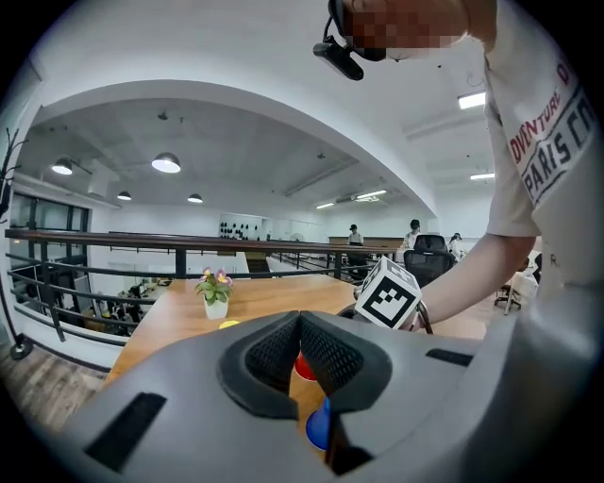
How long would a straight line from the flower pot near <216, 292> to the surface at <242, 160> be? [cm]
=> 435.1
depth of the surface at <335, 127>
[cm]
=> 114.1
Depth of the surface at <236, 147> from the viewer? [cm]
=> 302.2
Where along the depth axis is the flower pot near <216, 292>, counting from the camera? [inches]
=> 13.3
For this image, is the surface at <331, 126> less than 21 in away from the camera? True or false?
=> False.
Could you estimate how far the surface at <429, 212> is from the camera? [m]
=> 3.151
